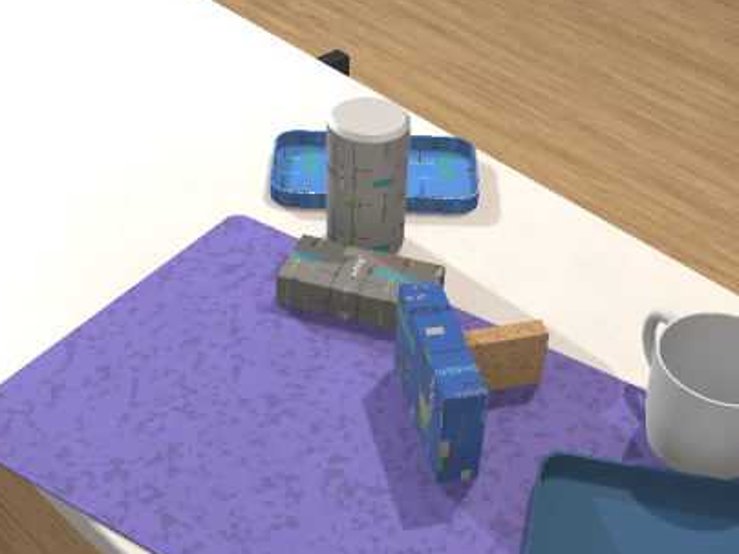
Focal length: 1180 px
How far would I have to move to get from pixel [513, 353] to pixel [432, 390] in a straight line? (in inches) 4
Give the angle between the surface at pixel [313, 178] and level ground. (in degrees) 0
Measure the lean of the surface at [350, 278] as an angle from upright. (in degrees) 90
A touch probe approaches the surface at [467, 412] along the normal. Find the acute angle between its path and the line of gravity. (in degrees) 90
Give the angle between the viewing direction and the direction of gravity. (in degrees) 52
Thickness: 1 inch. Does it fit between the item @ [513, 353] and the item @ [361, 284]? yes
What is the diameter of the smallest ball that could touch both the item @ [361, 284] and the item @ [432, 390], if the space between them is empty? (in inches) 1
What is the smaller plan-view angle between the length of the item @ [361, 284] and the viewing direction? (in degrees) 73
